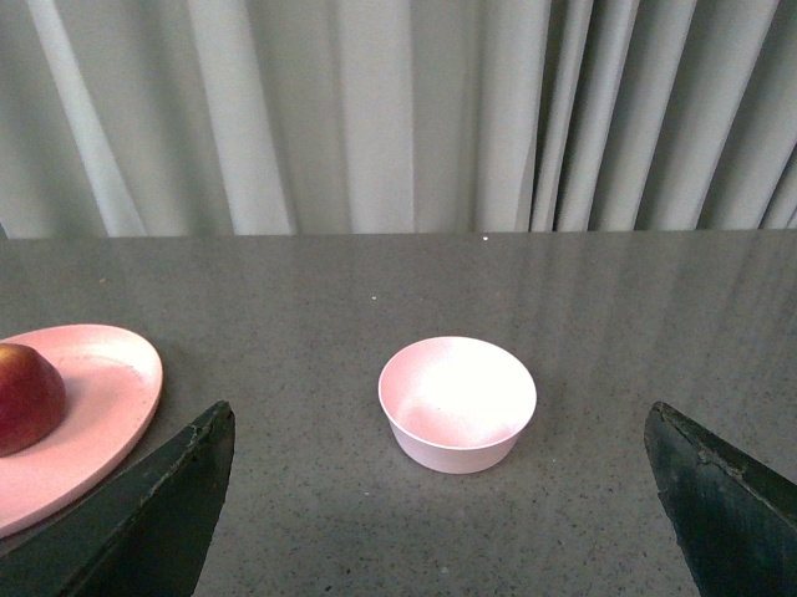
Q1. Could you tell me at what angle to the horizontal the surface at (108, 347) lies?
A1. 46°

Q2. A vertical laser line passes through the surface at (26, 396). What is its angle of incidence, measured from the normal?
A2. 74°

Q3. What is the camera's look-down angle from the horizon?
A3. 32°

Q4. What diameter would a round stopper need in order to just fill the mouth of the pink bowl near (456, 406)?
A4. 12.1 cm

